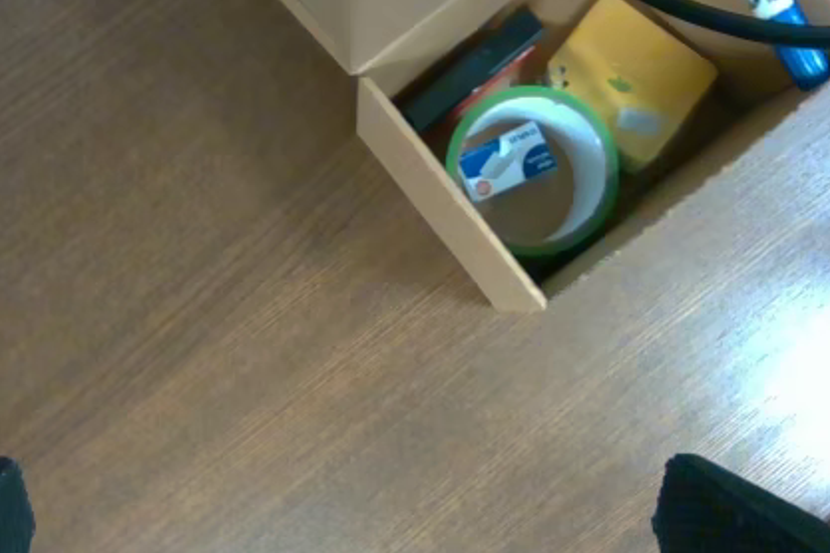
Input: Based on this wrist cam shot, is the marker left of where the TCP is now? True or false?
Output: false
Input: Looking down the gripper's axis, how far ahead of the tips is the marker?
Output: approx. 24.1 cm
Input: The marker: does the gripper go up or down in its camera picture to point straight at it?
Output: up
